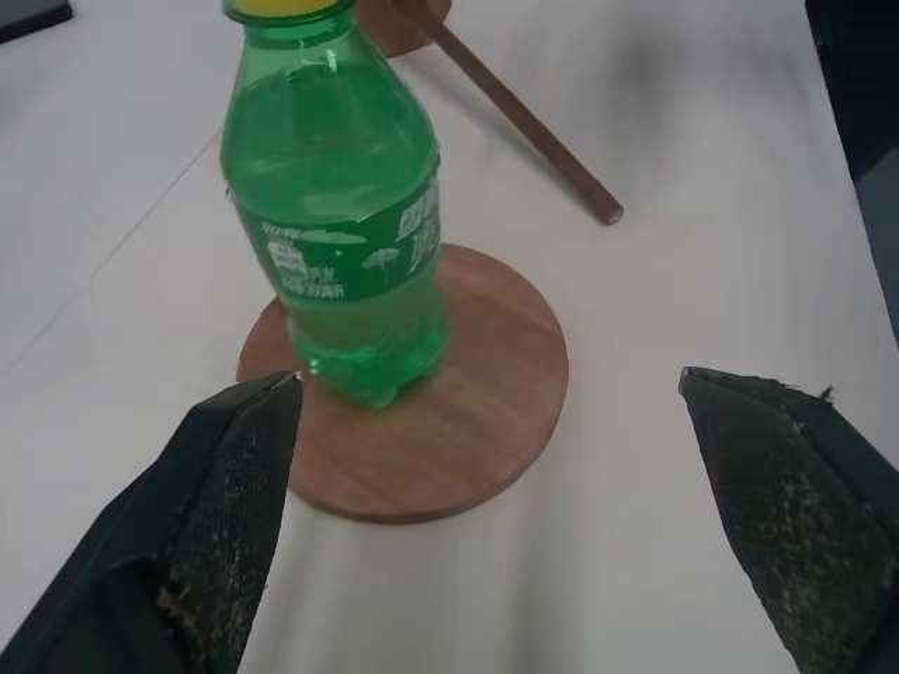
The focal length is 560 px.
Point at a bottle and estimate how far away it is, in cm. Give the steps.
Pixel: (337, 211)
Edge pixels: (235, 205), (438, 199)
Apparent size = √((438 − 235)² + (205 − 199)²) = 203 px
True size ≈ 5.9 cm
Distance = focal length × true size / apparent size = 560 × 5.9 / 203 = 16.3 cm
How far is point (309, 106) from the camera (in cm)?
14.1
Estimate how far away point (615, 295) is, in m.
0.264
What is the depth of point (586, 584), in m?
0.189
